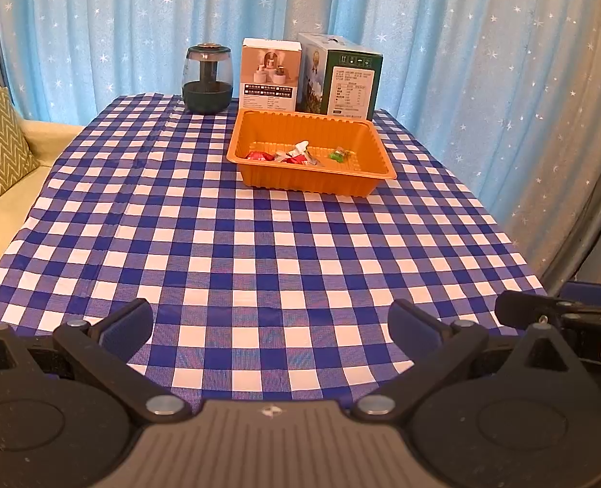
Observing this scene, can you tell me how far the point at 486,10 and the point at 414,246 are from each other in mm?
824

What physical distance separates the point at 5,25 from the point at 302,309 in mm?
1568

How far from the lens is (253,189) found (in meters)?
0.583

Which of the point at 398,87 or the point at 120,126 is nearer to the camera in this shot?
the point at 120,126

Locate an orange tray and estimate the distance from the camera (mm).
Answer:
(358,183), 582 mm

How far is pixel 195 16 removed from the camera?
899 millimetres

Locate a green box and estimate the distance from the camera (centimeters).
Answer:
(346, 83), 70.0 centimeters

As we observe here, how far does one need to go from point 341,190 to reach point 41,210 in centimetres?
49.4

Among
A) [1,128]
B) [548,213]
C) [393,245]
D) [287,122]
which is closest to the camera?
[393,245]

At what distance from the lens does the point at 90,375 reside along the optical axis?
0.066m

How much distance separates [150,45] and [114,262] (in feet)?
3.012

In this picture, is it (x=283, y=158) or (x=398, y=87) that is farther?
(x=398, y=87)

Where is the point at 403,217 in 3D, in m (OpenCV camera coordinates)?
(0.172, -0.041, 0.582)

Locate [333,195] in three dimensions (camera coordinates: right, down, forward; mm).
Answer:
(57, -82, 604)

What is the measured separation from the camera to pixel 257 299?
1.353ft

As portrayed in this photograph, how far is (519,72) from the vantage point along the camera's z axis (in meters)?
0.881

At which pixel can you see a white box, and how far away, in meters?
(271,74), 0.742 meters

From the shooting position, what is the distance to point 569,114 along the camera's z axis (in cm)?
96.7

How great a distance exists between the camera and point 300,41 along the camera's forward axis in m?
0.839

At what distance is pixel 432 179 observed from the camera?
2.293 ft
